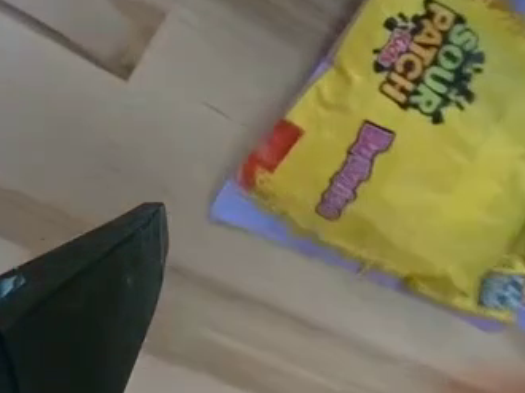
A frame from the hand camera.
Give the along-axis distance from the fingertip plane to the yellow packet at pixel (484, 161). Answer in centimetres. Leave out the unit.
1.7
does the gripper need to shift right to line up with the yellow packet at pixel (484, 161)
yes
